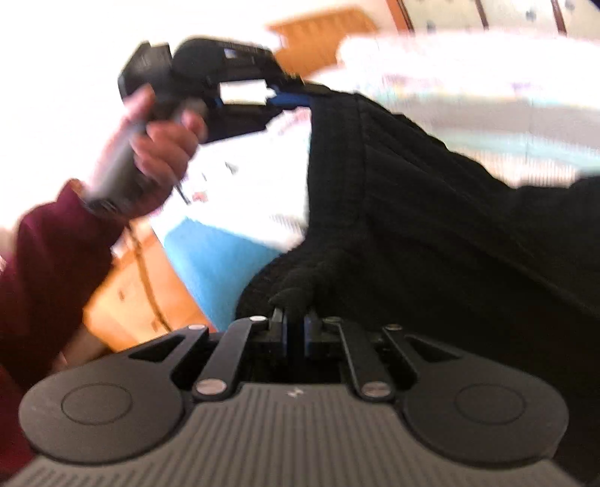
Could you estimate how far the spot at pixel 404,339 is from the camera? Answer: 8.0 cm
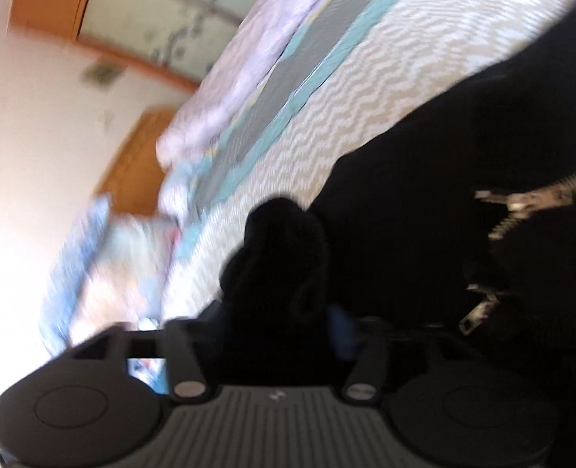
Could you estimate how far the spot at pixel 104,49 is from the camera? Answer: 175.7 cm
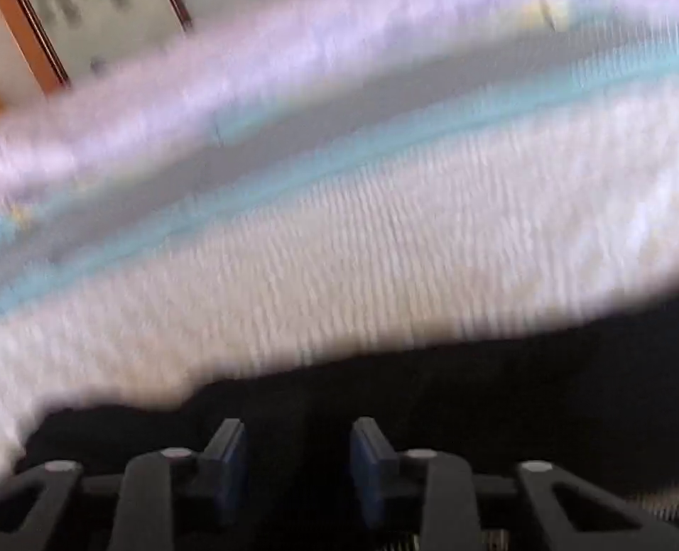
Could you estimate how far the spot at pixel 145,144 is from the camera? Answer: 98.1 cm
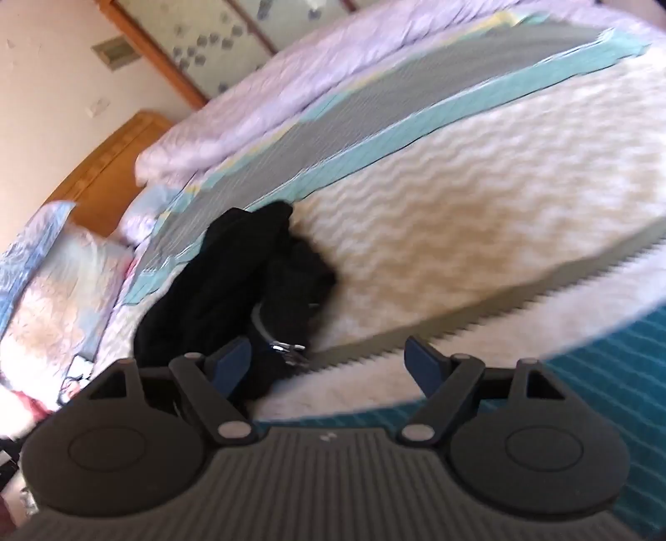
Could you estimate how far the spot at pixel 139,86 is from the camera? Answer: 157.8 cm
